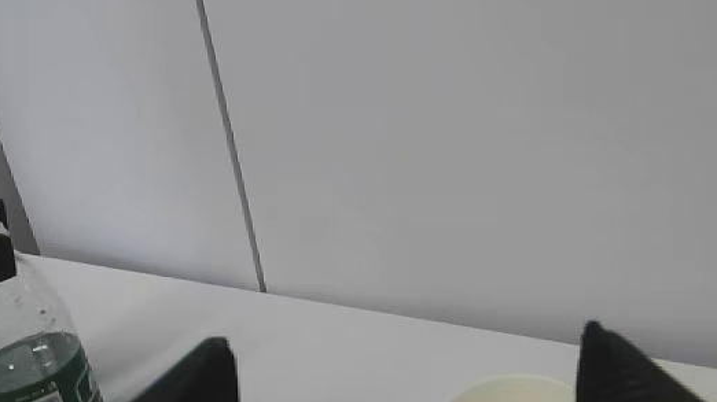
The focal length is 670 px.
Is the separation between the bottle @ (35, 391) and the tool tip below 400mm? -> yes
